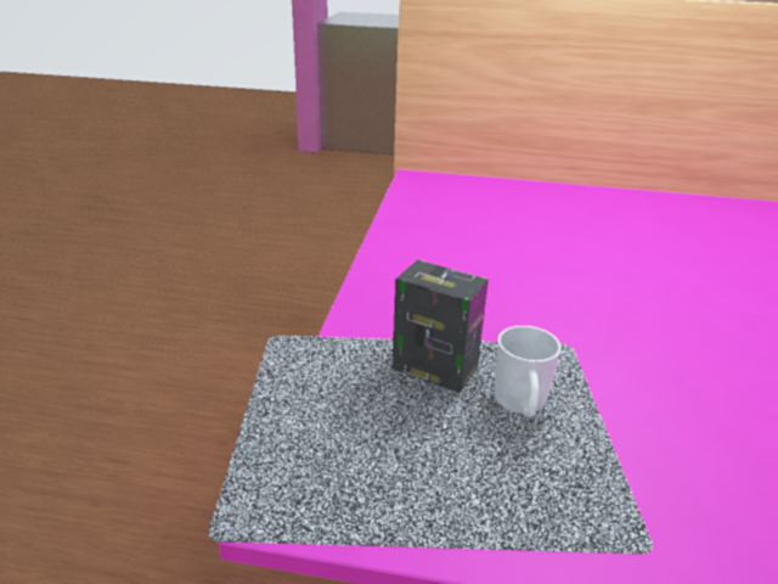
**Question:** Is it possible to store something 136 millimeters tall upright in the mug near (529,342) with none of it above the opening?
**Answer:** No

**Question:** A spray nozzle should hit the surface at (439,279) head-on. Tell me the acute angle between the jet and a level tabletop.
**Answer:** 90 degrees

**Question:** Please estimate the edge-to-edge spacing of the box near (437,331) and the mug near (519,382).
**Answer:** 33 millimeters

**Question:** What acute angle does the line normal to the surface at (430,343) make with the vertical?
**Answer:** 90 degrees

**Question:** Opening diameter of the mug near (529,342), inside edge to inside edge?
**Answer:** 75 millimeters

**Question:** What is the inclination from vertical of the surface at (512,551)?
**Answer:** 86 degrees

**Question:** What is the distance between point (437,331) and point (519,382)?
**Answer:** 124 millimeters

